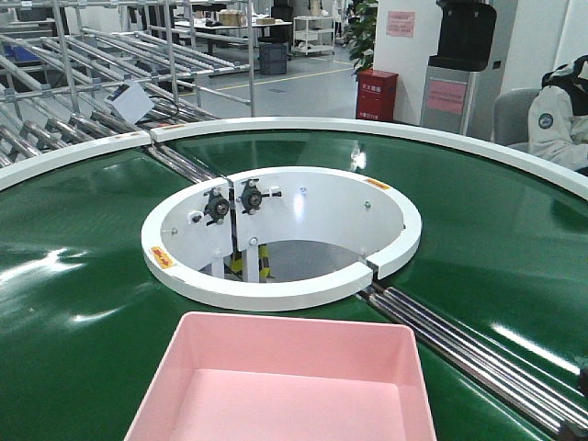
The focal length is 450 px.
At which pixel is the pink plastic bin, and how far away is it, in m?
(214, 366), 0.678 m
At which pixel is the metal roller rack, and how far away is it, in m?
(73, 73), 2.183 m
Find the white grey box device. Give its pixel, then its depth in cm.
(130, 100), 199.1 cm
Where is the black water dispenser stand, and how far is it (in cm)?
(461, 84), 328.3 cm
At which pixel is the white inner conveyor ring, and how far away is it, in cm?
(258, 238), 136.1 cm
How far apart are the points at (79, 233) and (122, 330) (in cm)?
38.8
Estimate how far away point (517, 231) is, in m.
1.071
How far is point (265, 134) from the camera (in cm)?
177.8
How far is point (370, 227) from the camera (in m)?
1.246
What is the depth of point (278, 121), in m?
1.775
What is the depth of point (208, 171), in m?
1.440
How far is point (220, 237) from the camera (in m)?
1.275
